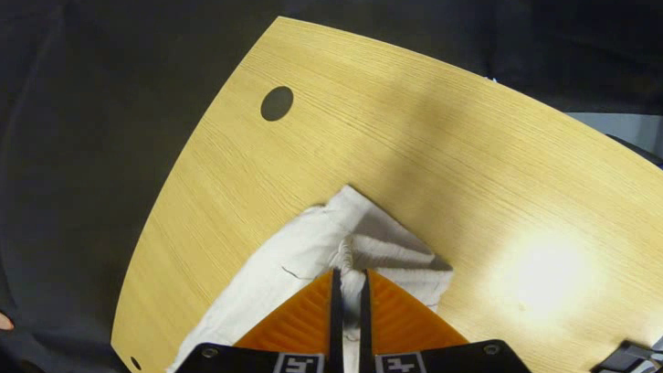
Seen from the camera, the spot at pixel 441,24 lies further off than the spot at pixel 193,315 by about 11.4 cm.
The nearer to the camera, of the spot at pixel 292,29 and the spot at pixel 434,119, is the spot at pixel 434,119.
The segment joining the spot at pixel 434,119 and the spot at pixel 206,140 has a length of 33.6 cm.
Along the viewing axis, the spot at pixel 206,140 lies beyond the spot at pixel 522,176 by 19.9 cm.
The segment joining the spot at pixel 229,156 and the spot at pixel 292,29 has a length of 24.7 cm.
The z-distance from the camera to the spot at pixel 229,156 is 38.9 cm.
